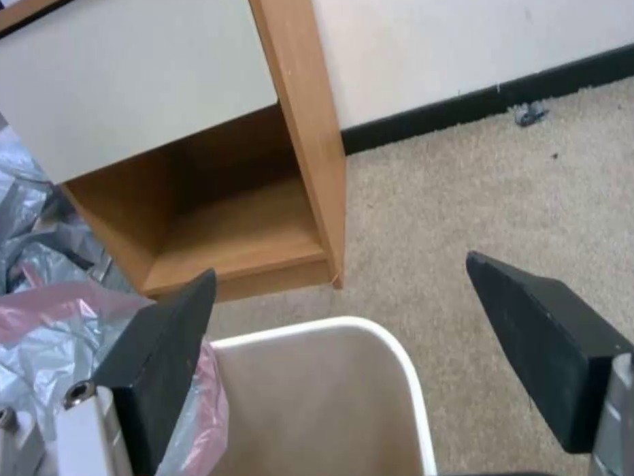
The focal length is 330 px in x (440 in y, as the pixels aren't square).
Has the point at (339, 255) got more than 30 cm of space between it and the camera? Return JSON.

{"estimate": true}

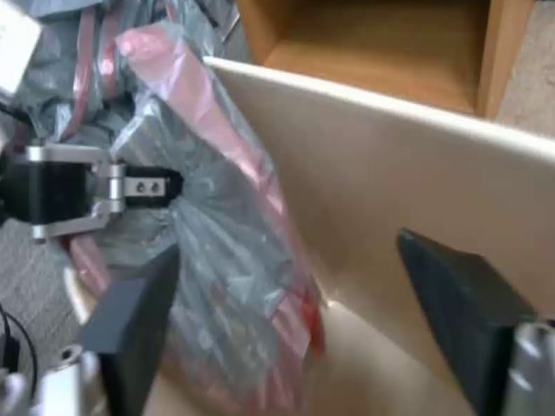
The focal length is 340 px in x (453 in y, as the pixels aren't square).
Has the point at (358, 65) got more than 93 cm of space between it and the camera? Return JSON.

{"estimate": false}

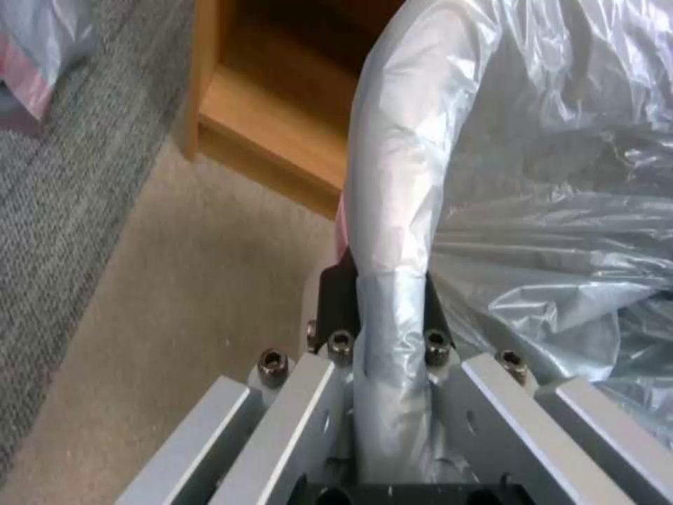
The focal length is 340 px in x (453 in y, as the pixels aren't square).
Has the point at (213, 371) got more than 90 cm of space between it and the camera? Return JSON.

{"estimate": false}

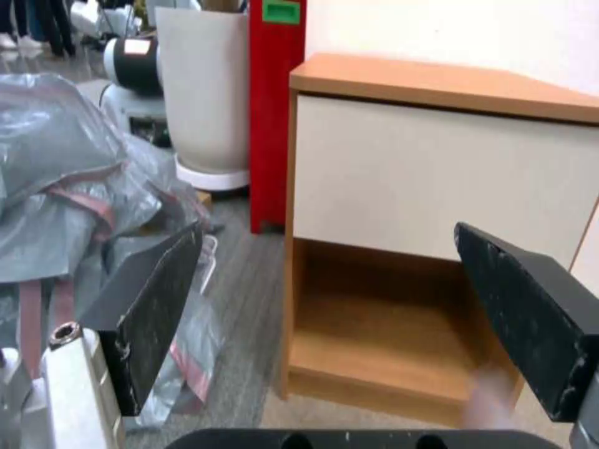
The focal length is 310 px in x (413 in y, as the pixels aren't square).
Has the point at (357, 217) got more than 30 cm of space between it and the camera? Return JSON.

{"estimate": true}

